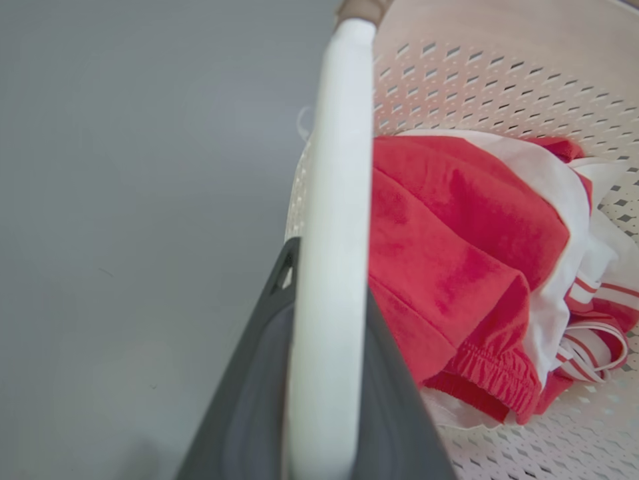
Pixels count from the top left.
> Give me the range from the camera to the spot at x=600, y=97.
19.0 cm
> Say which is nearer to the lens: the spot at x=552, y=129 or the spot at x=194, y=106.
The spot at x=552, y=129
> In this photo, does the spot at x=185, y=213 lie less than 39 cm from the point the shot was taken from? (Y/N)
Y
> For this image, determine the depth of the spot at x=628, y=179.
23.2 cm
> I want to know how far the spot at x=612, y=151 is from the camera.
22.5 cm
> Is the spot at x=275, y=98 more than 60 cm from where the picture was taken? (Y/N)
N
